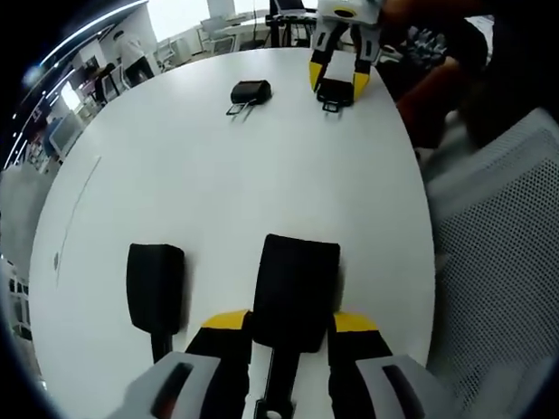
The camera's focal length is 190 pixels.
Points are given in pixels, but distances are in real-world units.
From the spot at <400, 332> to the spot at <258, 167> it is 19.5 centimetres.
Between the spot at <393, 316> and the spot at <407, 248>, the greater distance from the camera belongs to the spot at <407, 248>.
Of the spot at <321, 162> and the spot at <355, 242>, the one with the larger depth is the spot at <321, 162>.
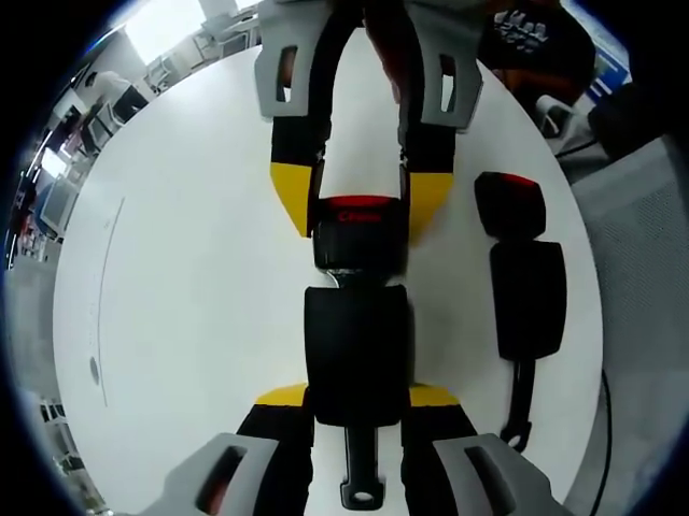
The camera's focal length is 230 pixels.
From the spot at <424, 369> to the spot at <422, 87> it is 14.8 centimetres.
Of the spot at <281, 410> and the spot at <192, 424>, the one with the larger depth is the spot at <192, 424>.
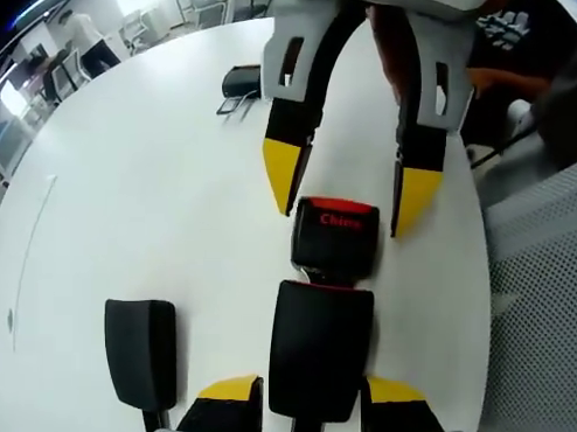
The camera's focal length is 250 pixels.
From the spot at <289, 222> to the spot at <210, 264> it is 6.0 centimetres.
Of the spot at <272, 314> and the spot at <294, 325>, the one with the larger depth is the spot at <272, 314>.
